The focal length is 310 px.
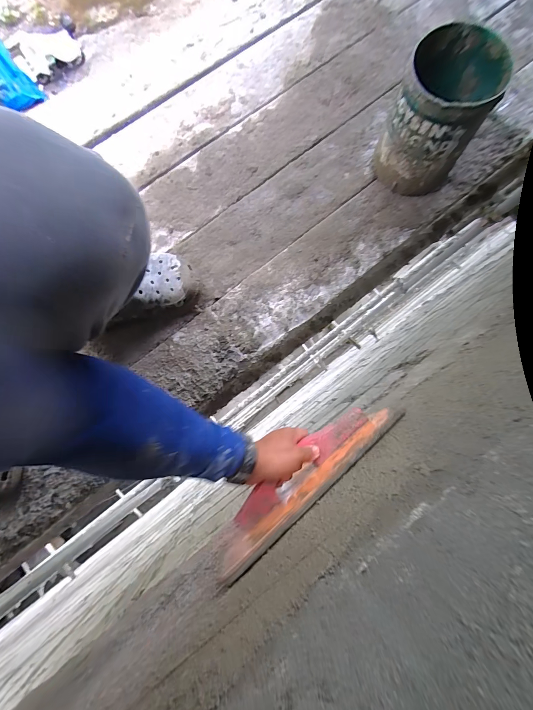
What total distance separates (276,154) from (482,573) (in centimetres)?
81.2

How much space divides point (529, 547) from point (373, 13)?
1182mm

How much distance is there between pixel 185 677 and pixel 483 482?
0.303 meters

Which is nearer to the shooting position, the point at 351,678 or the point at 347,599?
the point at 351,678

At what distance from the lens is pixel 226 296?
654 millimetres

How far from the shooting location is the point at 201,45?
2.492 feet

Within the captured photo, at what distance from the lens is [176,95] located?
0.725 m

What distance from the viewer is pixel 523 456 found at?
22.3cm

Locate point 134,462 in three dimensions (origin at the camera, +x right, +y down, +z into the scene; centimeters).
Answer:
(-14.4, 11.8, 33.7)

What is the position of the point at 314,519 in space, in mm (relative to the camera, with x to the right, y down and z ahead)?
(57, 198, 370)

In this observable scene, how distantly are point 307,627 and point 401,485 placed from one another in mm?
146

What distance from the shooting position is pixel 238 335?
629 mm

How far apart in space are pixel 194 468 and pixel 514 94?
111.9 centimetres

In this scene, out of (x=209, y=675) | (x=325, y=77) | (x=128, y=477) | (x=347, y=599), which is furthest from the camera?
(x=325, y=77)

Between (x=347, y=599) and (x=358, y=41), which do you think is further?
(x=358, y=41)

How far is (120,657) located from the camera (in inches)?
16.07

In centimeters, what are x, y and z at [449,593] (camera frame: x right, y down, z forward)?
(10.1, 13.2, 17.0)

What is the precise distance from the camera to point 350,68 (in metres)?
0.766

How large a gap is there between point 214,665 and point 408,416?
36.2cm

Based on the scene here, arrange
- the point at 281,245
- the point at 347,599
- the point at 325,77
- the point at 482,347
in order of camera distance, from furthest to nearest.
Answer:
the point at 325,77 > the point at 281,245 > the point at 482,347 > the point at 347,599

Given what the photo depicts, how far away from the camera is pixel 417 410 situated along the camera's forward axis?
1.462 ft

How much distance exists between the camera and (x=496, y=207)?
5.076 ft

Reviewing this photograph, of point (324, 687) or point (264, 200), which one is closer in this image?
point (324, 687)
